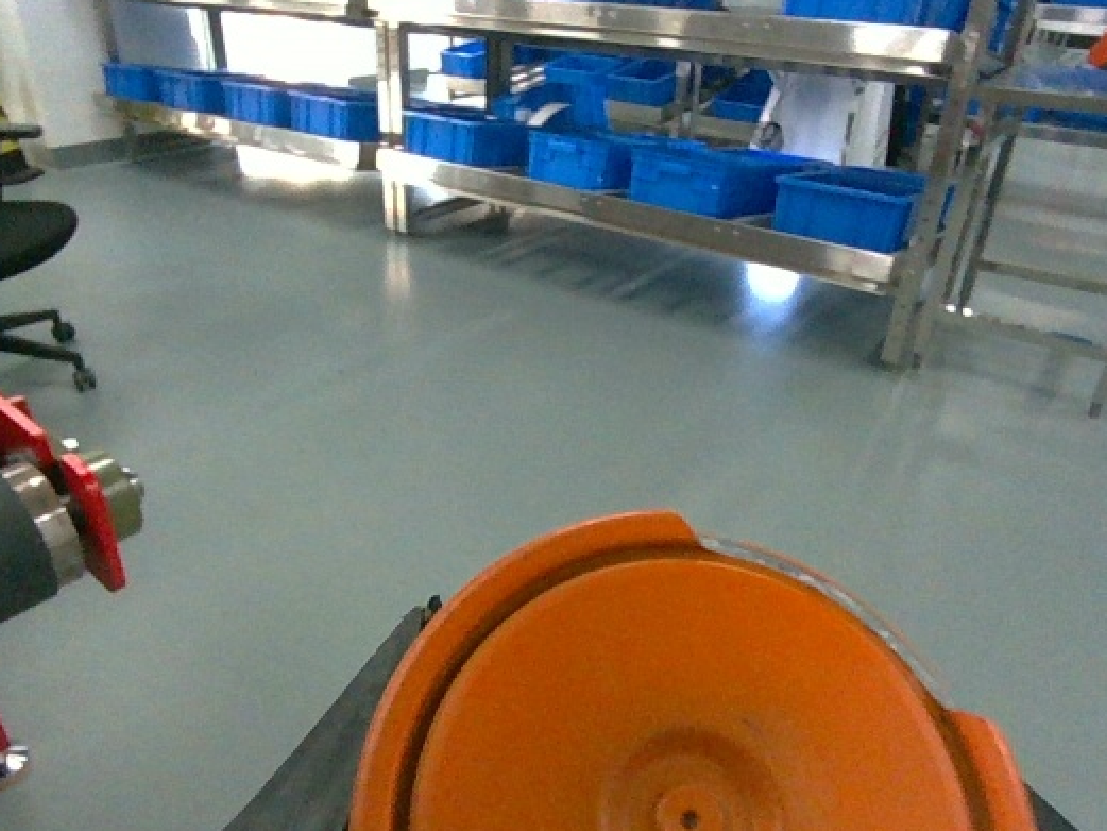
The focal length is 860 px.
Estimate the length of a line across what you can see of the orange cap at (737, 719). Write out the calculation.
Real size ≈ 5.4 cm
Edges: (372, 719), (984, 719)
Size in the image = 984 − 372 = 612 px
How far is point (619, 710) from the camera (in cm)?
6.8
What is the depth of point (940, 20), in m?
2.16
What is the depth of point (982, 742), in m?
0.07
